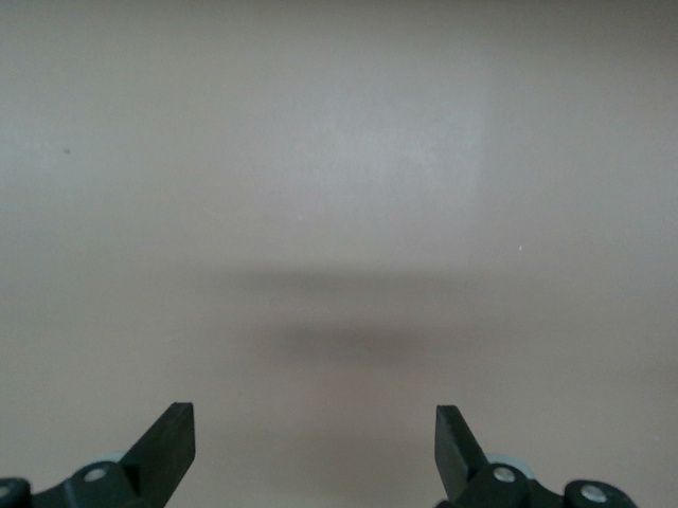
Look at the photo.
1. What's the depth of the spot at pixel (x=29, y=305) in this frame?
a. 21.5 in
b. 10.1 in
a. 21.5 in
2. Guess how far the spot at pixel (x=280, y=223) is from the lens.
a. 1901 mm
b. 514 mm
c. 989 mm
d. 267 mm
b. 514 mm
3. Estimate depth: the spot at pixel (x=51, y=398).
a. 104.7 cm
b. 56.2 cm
b. 56.2 cm
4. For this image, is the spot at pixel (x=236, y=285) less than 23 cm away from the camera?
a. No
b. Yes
a. No
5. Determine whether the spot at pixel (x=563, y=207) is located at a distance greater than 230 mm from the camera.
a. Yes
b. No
a. Yes
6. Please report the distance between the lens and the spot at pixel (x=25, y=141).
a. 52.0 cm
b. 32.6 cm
a. 52.0 cm
